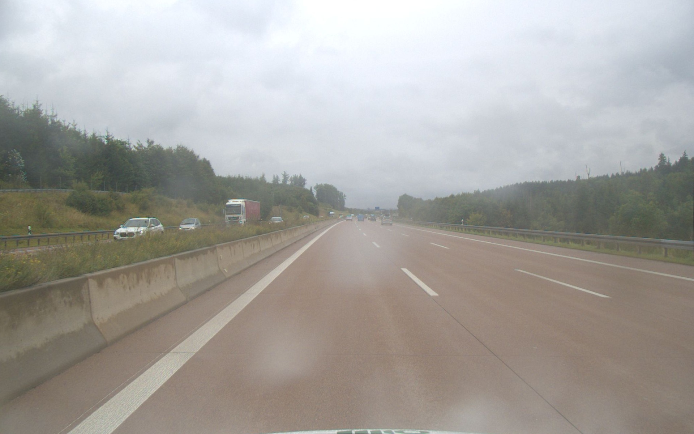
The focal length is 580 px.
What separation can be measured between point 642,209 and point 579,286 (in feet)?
209

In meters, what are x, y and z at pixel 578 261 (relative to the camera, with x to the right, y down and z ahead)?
(8.00, 1.63, 20.66)

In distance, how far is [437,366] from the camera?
5.94 metres

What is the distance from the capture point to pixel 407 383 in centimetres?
541

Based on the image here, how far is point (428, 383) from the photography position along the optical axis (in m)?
5.44

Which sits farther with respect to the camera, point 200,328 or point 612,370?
point 200,328

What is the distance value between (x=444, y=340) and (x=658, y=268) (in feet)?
44.9

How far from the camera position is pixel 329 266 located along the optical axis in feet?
58.7

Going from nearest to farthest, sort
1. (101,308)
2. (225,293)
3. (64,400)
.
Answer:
(64,400) < (101,308) < (225,293)

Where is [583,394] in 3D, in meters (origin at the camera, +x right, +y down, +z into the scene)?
(2.01, 1.50, 5.08)

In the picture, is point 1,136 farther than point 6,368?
Yes

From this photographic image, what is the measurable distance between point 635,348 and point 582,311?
2.77 meters

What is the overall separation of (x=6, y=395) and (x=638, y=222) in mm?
73893

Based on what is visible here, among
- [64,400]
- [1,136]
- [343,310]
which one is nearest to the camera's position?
[64,400]

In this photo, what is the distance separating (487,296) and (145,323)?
646 cm

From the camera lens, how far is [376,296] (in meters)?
11.3

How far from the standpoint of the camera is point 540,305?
407 inches

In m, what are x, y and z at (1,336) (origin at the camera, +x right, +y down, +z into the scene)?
(-2.93, 0.97, 4.87)

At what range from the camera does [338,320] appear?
8.63 m

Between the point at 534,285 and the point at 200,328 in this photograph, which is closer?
the point at 200,328

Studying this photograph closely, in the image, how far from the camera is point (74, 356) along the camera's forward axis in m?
5.81

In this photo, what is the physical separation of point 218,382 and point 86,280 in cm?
230

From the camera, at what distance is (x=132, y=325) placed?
748 centimetres
